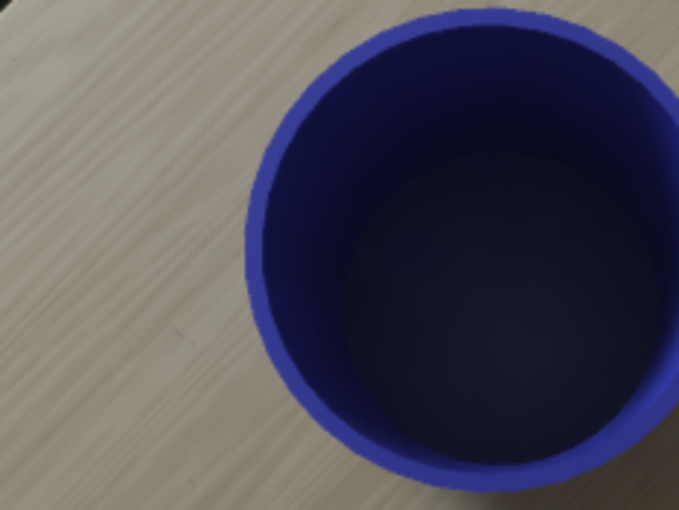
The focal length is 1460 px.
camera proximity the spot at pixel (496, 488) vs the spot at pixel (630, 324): the spot at pixel (496, 488)
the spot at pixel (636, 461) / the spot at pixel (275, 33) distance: 0.14 metres
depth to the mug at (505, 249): 0.35 metres
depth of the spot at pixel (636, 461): 0.35 metres
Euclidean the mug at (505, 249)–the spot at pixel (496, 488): 0.12 metres
